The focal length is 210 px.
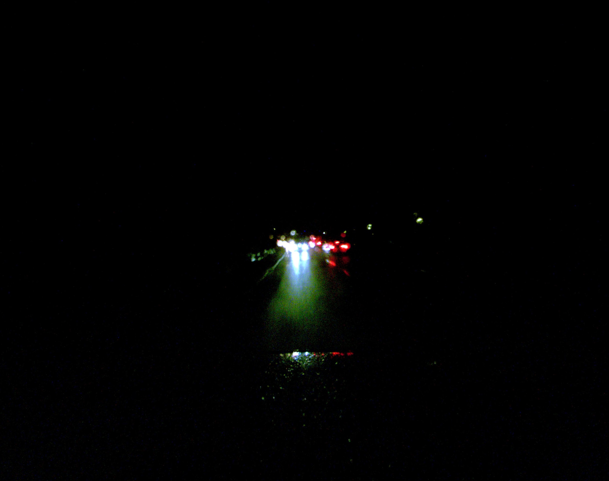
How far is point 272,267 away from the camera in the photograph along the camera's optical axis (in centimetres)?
1271

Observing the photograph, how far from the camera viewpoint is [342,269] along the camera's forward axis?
36.0ft

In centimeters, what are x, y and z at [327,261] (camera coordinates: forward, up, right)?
(1567, -133, 161)

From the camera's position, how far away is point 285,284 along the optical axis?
845 cm

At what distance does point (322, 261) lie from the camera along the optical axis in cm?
1544

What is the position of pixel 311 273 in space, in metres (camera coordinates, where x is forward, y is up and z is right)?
(10.18, -1.48, 0.29)

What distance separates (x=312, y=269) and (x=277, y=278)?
11.0 ft

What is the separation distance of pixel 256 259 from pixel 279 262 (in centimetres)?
164

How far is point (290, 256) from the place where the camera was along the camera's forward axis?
23735mm

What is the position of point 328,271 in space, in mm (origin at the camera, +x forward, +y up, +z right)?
(10736, -1435, 1166)

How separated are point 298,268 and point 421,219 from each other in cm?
6105

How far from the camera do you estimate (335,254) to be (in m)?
20.5

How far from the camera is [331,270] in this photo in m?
11.0

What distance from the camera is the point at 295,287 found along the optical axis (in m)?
7.71

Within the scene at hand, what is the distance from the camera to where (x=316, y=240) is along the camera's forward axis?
42.7 meters
